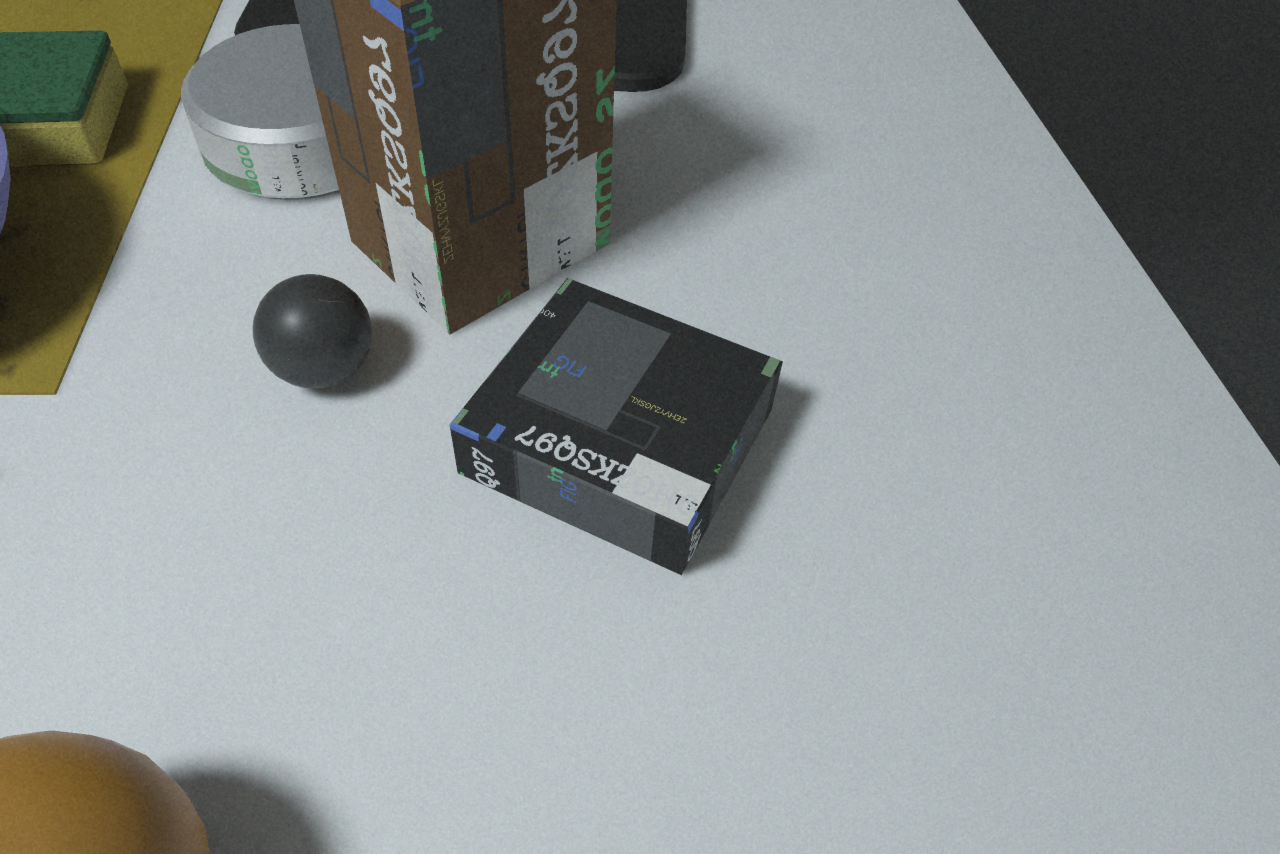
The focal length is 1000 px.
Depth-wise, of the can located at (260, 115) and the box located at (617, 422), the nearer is the box.
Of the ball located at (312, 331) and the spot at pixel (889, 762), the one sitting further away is the ball located at (312, 331).
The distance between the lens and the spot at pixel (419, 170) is 32.2 cm.
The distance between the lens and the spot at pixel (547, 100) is 33.7 cm.
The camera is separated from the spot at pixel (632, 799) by 27.5 cm.
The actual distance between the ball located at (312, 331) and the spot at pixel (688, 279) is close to 15.0 cm.
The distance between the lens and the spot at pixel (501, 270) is 37.6 cm.
